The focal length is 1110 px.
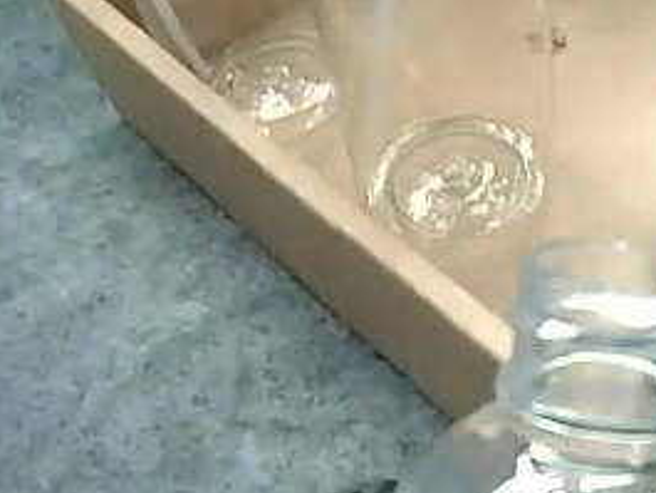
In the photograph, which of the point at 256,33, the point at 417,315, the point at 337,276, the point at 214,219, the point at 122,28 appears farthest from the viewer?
the point at 256,33

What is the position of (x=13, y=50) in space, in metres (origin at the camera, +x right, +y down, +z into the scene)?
(-0.076, -0.048, 0.297)

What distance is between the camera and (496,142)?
216 mm

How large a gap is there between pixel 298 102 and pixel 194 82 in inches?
2.03

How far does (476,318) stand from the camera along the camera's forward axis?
16.8 centimetres

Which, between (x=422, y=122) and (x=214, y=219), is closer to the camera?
(x=422, y=122)

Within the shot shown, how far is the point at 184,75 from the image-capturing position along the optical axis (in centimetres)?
21.5

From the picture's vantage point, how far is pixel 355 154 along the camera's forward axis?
0.224 meters

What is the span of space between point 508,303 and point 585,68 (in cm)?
6.8

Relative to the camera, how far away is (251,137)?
20.2 cm

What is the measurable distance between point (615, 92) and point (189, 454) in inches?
4.81

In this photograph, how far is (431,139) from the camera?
21.1 cm

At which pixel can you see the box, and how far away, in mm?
(248, 182), 213 mm

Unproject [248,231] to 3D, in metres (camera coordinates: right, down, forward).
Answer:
(-0.016, -0.003, 0.242)

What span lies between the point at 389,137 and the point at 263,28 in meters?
0.079

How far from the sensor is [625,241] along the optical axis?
8.85 inches

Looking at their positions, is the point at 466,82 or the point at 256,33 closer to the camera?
the point at 466,82

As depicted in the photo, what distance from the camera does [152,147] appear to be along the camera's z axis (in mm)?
268
